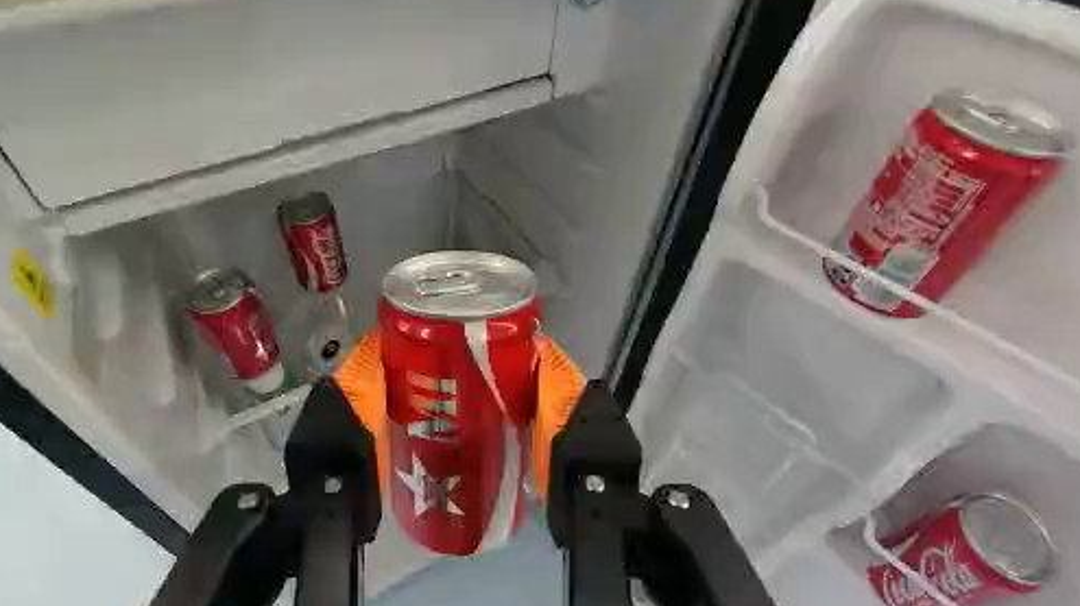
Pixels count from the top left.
Q1. Okay, and how long is the drink can @ column 225, row 312? No need to be exact.
A1. Estimated 5 in.

Q2. Can you measure the red can @ column 982, row 548 to the silver lid @ column 1017, row 127? No need to be exact.
A2. Approximately 10 in.

